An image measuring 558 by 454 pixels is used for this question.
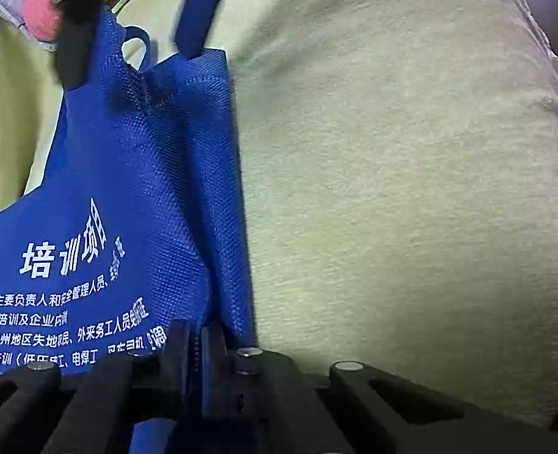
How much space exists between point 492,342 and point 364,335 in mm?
41

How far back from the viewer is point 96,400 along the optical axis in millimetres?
76

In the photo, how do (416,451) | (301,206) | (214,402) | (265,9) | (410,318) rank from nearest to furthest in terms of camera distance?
(416,451) < (214,402) < (410,318) < (301,206) < (265,9)

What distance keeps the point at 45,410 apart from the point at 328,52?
181 millimetres

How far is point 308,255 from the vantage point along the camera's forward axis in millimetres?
162

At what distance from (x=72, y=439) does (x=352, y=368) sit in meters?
0.06

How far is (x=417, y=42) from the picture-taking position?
16.5 centimetres

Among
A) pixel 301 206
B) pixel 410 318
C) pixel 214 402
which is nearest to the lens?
pixel 214 402

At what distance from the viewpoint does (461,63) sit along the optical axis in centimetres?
15.0

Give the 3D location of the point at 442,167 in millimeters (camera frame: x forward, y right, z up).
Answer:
(141, 54, 19)

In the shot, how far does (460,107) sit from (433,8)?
5.5 cm

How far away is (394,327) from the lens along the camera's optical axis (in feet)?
0.43

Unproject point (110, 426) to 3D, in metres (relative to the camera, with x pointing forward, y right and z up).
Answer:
(0.067, -0.027, -0.034)

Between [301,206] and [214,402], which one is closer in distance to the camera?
[214,402]

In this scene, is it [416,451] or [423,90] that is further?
[423,90]

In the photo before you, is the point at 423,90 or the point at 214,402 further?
the point at 423,90

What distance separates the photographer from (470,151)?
137 millimetres

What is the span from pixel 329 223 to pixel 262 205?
1.43 inches

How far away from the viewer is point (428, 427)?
0.230 ft

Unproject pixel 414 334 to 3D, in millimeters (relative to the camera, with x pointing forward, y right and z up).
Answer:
(126, 40, -31)

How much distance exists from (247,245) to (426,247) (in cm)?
7.6

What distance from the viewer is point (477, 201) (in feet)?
0.43

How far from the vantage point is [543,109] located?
0.434 feet
